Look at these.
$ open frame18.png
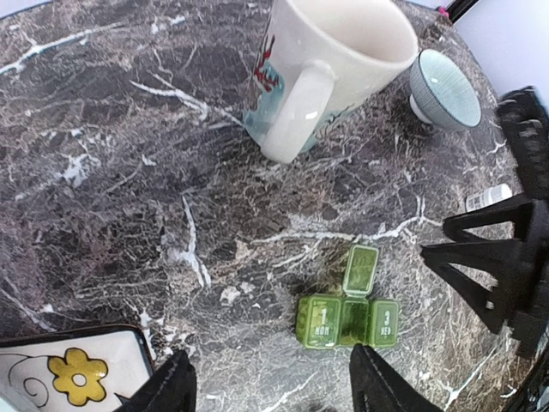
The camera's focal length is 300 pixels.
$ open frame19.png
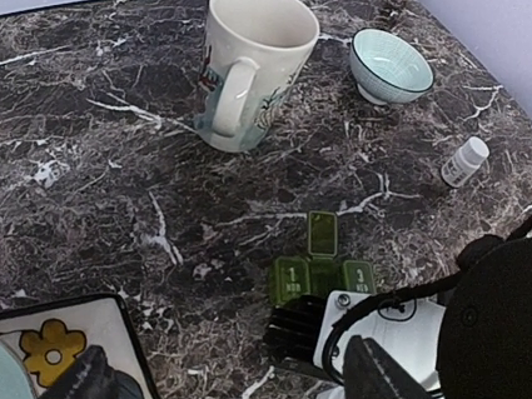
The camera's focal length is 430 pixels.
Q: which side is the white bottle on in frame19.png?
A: right
